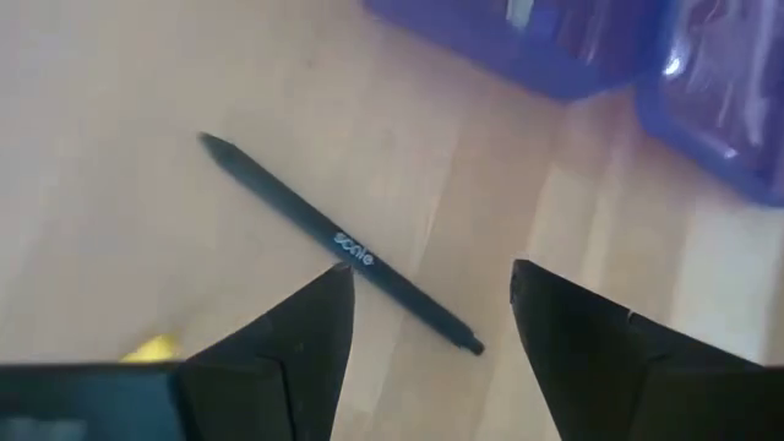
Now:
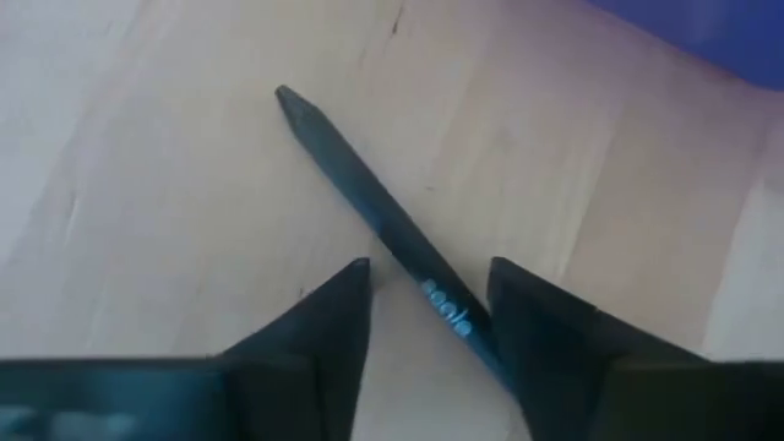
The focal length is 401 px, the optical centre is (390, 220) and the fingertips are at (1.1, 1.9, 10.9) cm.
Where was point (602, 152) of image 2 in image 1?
[452, 152]
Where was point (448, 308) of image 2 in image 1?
[356, 248]
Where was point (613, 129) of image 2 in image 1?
[459, 137]
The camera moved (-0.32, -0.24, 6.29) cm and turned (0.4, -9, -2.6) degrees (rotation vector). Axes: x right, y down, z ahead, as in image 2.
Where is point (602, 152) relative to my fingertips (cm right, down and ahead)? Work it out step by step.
Same point in image 1: (452, 152)
Lens distortion: small
With the camera's turn undone = (452, 152) rotated by (-0.4, 9, 2.6) degrees = (522, 157)
Disparity in x = 522 - 602 = -80 px
Pixels from centre = 522 - 390 = 132 px
Depth = (focal length * move right - pixels from centre * move ahead) / disparity = (401 * (-0.32) - 132 * 6.29) / (-80) = (-128.32 - 830.28) / (-80) = -958.6 / (-80) = 12.0 cm
Right of the camera = (x - centre x) * depth / focal length = (602 - 390) * 12.0 / 401 = 6.3 cm
Down from the camera = (y - centre y) * depth / focal length = (152 - 220) * 12.0 / 401 = -2.0 cm
From the fingertips = (right, down, depth) - fingertips = (6.3, -2.0, 12.0) - (1.1, 1.9, 10.9) = (5.2, -3.9, 1.1) cm
Between the fingers? no
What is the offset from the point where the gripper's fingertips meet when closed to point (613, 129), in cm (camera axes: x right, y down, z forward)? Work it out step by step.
Same point in image 1: (459, 137)
Lens distortion: small
With the camera's turn undone = (459, 137) rotated by (-0.4, 9, 2.6) degrees = (530, 141)
Disparity in x = 530 - 613 = -83 px
Pixels from centre = 530 - 390 = 140 px
Depth = (focal length * move right - pixels from centre * move ahead) / disparity = (401 * (-0.32) - 140 * 6.29) / (-83) = (-128.32 - 880.6) / (-83) = -1008.92 / (-83) = 12.2 cm
Right of the camera = (x - centre x) * depth / focal length = (613 - 390) * 12.2 / 401 = 6.8 cm
Down from the camera = (y - centre y) * depth / focal length = (129 - 220) * 12.2 / 401 = -2.8 cm
From the fingertips = (right, down, depth) - fingertips = (6.8, -2.8, 12.2) - (1.1, 1.9, 10.9) = (5.7, -4.7, 1.3) cm
Between the fingers? no
